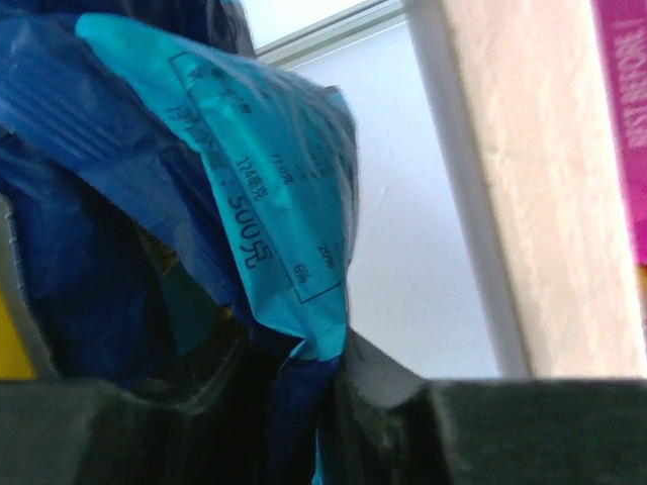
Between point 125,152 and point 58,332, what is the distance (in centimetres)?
4.9

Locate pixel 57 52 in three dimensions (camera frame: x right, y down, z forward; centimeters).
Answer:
(-4.7, -3.4, 7.4)

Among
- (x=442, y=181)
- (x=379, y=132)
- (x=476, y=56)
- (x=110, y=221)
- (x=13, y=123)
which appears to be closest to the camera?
(x=476, y=56)

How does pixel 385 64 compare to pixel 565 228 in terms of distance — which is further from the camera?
pixel 385 64

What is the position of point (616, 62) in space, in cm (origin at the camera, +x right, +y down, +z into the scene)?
(4.0, -2.5, 6.4)

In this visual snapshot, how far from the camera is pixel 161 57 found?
7.7 centimetres

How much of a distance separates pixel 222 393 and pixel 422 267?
1.220ft

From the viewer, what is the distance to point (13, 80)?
7.2 cm

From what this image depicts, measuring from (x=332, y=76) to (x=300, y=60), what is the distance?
62 millimetres

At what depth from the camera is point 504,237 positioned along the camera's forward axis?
49mm

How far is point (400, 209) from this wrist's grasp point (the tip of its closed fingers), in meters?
0.32

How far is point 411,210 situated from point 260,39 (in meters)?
0.33

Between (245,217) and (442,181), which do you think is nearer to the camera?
(245,217)

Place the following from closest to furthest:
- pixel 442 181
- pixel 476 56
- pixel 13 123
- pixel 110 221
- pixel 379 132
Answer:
1. pixel 476 56
2. pixel 13 123
3. pixel 110 221
4. pixel 442 181
5. pixel 379 132

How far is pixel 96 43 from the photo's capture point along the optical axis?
0.245 feet

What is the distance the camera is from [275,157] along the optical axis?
3.15 inches

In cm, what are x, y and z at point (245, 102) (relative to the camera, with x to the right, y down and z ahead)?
(-1.5, -2.6, 8.0)

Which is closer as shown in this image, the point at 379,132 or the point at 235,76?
the point at 235,76

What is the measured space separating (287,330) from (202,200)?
2.9 cm

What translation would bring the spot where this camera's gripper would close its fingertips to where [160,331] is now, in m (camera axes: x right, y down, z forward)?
(-0.028, 0.002, -0.043)

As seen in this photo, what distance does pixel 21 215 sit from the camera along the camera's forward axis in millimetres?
83

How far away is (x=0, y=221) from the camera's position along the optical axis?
3.29 inches

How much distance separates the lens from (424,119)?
48.4 centimetres

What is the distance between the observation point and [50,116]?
73 millimetres

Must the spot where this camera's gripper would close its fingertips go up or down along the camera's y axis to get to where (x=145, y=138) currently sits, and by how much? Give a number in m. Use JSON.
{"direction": "up", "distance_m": 0.039}

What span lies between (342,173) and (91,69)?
54 millimetres

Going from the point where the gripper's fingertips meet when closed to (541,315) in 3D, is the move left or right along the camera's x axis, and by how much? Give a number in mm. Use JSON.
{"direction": "right", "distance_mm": 38}
